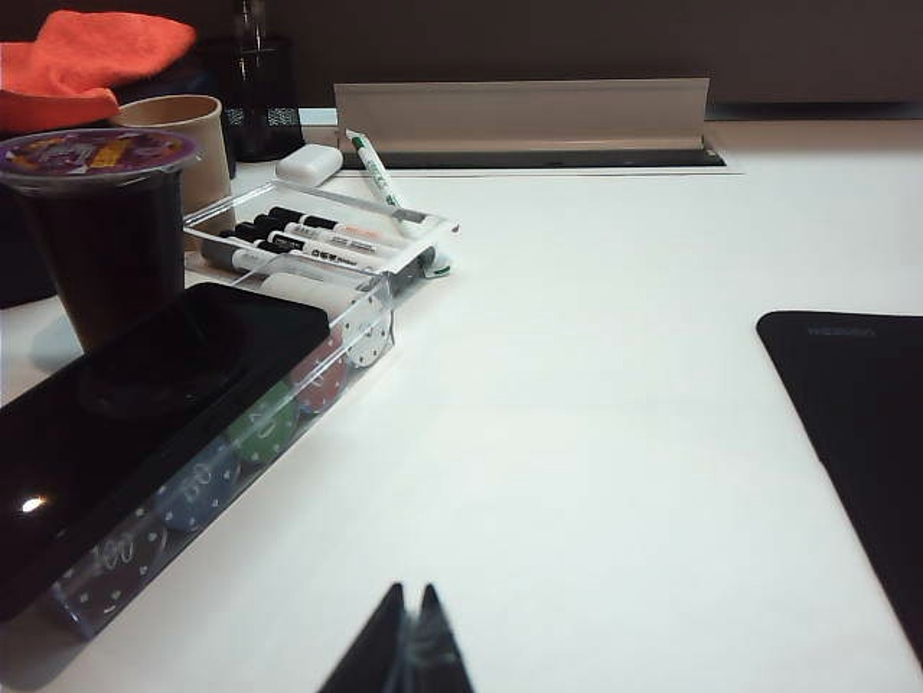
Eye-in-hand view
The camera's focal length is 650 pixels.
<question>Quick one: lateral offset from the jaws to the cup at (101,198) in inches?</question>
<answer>left 5.9</answer>
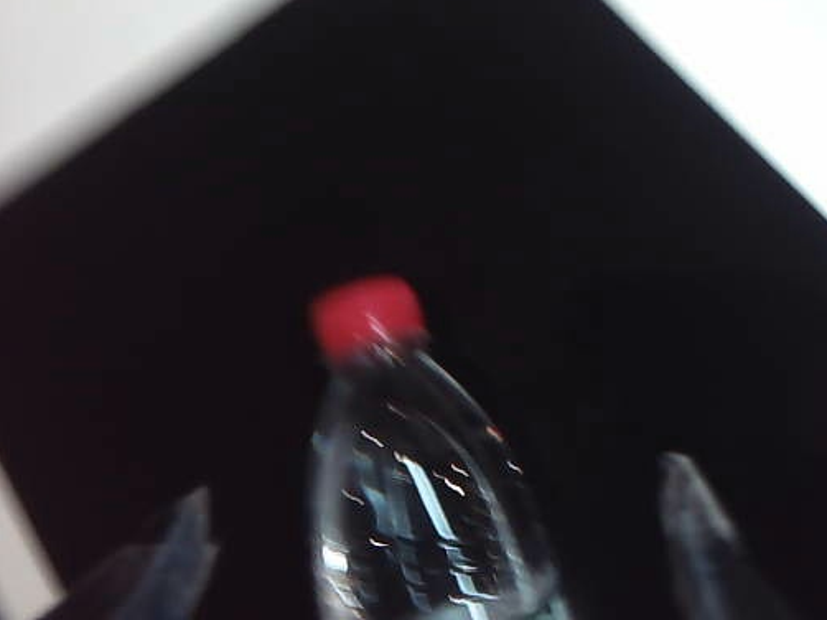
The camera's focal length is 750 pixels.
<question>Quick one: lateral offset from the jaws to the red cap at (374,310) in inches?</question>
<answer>left 1.3</answer>
